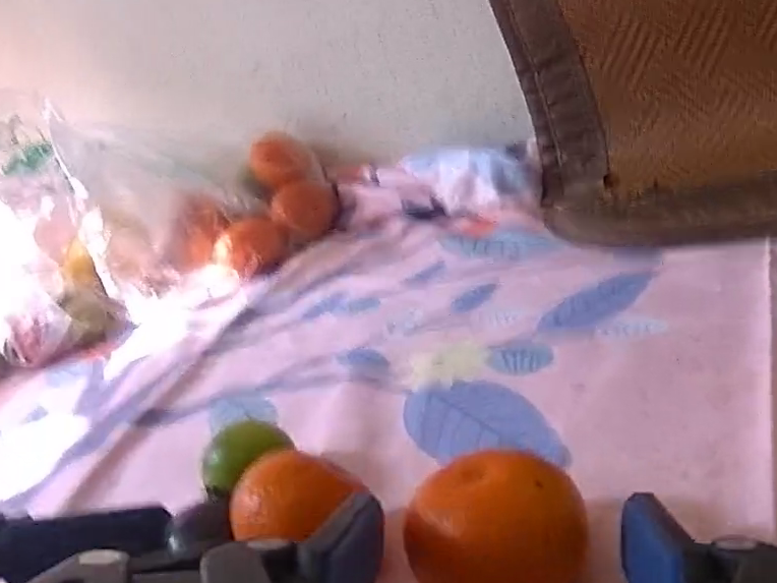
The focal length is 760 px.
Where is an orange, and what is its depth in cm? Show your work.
Location: (495, 530)
Edges: (404, 536), (588, 536)
Span in the image = 588 - 404 = 184 px
Physical span ≈ 3.9 cm
Distance = focal length * physical span / span in the image = 760 * 3.9 / 184 = 16.1 cm
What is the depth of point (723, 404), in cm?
20.3
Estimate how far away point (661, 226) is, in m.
0.311
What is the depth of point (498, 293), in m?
0.303
